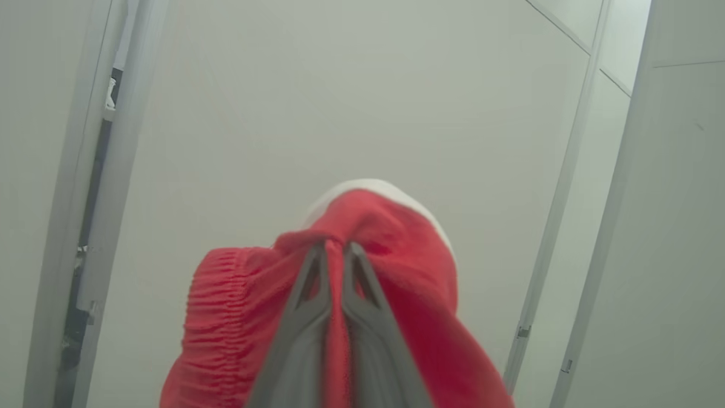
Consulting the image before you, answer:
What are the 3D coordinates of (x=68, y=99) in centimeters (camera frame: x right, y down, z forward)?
(-35.7, -12.8, 42.0)

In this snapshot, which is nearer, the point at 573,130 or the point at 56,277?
the point at 56,277

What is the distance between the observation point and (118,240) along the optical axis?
1.534 feet

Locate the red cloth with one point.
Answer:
[415, 301]

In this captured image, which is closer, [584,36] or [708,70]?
[708,70]

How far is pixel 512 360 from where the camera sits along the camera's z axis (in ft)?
3.24

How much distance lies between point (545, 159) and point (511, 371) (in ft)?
1.91

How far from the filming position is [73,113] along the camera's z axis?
16.68 inches

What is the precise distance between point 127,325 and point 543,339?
954mm

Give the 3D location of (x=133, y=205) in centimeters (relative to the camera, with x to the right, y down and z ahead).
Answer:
(-31.2, 0.2, 47.6)

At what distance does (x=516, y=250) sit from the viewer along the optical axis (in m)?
0.96

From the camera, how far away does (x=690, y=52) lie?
2.602ft

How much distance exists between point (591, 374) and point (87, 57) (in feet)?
3.66

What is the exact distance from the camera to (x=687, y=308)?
71.0 cm

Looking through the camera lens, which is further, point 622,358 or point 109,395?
point 622,358

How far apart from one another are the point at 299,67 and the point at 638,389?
3.064 ft

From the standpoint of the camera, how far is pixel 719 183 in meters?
0.71

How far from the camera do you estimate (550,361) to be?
92.2cm
